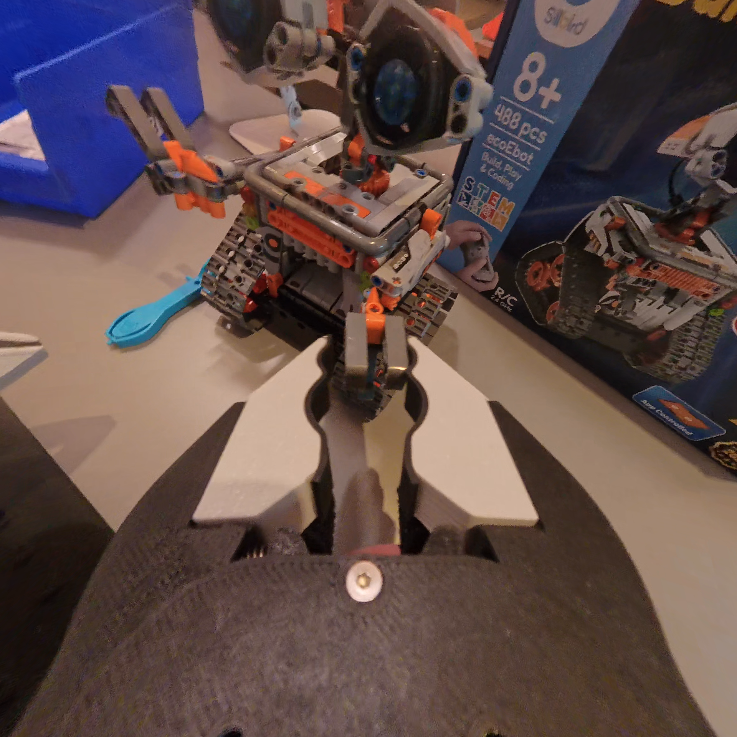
**What is the distance between the camera and the surface at 308,498?**
69 mm

**Tell me the distance from the viewpoint to the surface at 588,412.**
251 mm

**How far from the camera would you say the surface at 289,253 is?**
197 mm

**Let me check the distance from the surface at 289,253 to the surface at 308,498.**
168 mm

**Could you check which is nearer to the camera, the surface at 189,520 or the surface at 467,277?**
the surface at 189,520

**Checking: how far is the surface at 242,248 from my camera right now?**
211 mm

